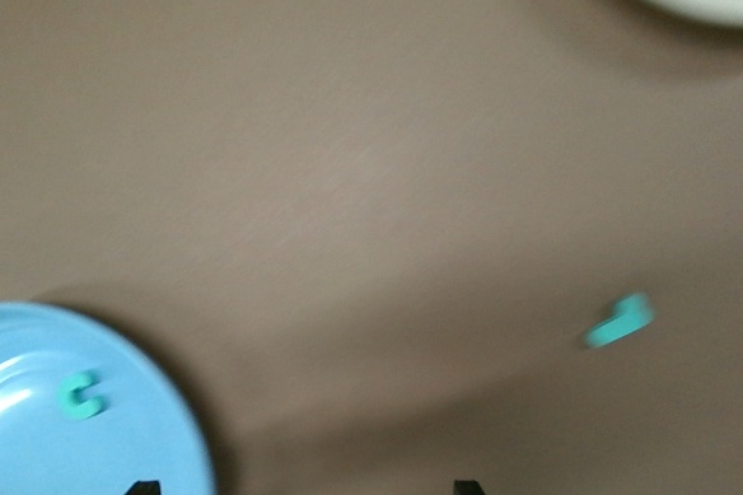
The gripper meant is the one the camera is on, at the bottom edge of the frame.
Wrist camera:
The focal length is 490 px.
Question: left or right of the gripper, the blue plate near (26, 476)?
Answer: left

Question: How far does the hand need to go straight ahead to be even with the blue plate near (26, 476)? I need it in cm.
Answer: 10

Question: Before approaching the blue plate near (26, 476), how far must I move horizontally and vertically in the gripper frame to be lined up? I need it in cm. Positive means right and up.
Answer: -16, -4

